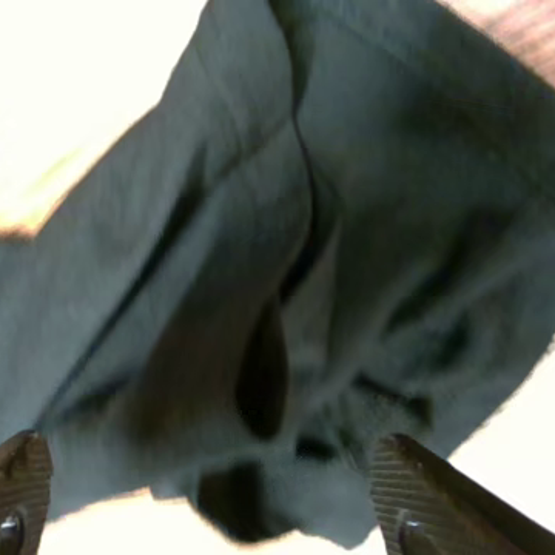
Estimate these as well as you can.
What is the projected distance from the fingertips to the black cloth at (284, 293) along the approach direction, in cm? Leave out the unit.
7.1
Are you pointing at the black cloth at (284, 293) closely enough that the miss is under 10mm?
no
